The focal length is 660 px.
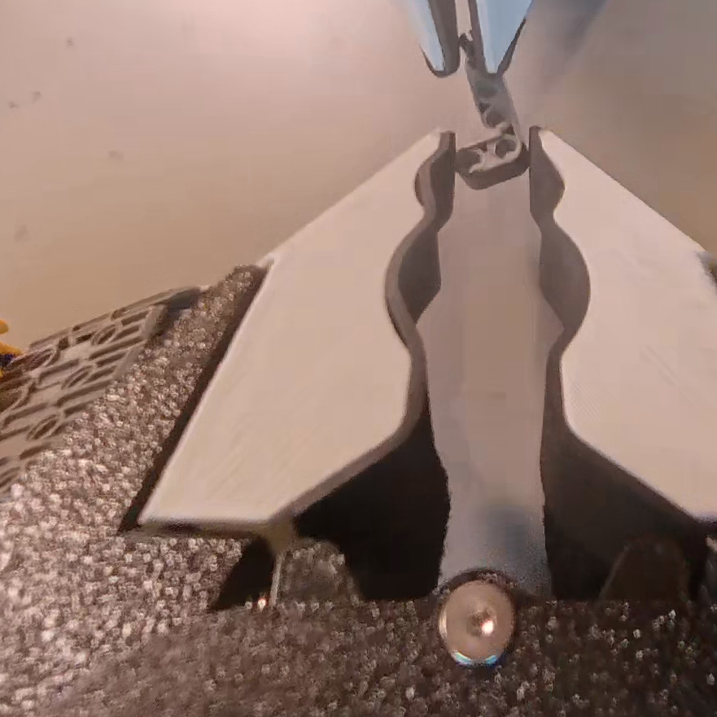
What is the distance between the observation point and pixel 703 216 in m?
0.138

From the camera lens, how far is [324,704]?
5.6 centimetres

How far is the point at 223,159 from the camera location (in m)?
0.195

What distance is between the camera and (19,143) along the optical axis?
22.7cm

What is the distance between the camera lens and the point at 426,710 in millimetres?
54

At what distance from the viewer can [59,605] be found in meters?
0.070

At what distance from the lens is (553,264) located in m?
0.104
